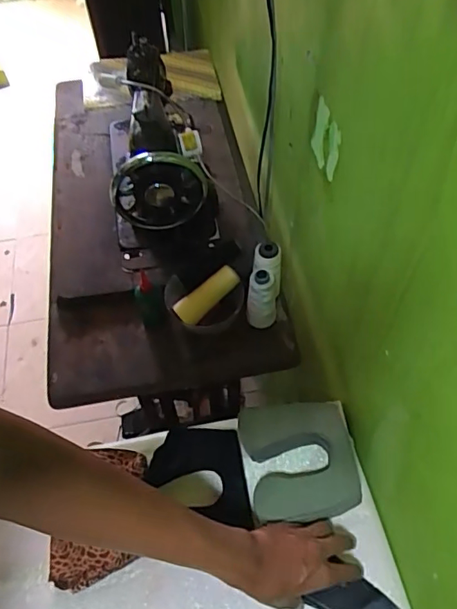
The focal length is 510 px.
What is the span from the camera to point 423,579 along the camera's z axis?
1.766ft

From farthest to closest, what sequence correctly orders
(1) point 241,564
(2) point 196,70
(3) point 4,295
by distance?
(3) point 4,295, (2) point 196,70, (1) point 241,564

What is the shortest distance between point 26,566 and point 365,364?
0.485 m

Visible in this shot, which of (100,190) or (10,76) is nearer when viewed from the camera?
(100,190)

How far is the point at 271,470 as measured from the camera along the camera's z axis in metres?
0.680

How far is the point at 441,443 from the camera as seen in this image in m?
0.446

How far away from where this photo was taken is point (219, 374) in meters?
0.795

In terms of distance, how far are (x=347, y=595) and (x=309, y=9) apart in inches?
28.59

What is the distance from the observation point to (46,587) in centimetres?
60.9

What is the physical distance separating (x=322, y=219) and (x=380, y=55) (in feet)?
0.691

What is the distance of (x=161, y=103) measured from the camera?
85.6cm

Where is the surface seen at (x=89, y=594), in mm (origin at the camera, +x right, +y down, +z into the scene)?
(-167, 350, 608)

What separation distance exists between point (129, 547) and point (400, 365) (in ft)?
1.021

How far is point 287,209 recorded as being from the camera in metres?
0.936

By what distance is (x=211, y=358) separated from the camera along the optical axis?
2.595 ft

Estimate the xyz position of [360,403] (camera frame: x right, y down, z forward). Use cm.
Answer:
(17.2, 13.0, 65.8)

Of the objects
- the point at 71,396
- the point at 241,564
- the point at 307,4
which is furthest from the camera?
the point at 71,396

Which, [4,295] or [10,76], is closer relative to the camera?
[4,295]

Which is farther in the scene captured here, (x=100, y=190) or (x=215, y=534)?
(x=100, y=190)

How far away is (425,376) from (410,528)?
0.683ft

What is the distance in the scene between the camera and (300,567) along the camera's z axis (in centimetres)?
51.1

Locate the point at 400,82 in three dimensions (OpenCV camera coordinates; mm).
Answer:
(197, -254, 580)

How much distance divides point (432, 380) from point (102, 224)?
0.665 metres
